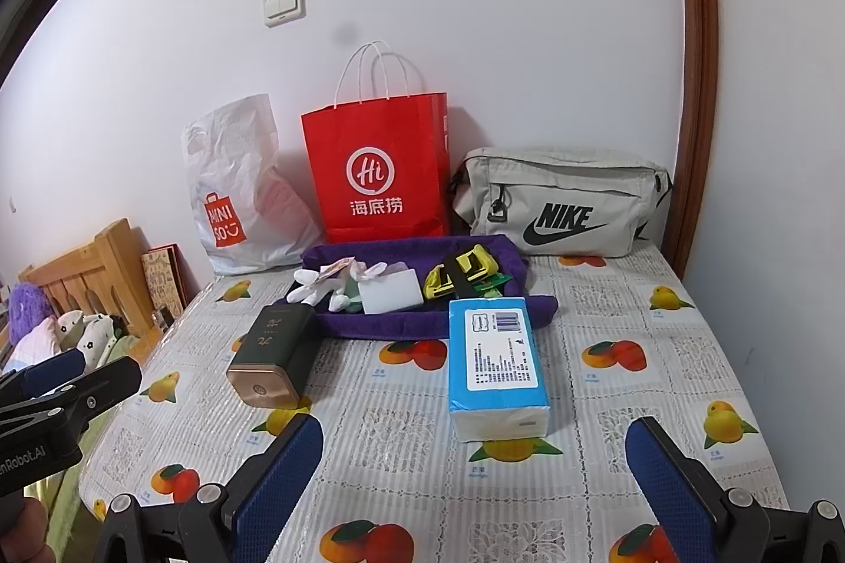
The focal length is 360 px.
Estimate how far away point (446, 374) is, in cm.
41.3
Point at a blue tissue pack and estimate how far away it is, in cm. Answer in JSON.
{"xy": [498, 398], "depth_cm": 31.2}
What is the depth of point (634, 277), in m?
0.562
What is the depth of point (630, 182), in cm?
56.1
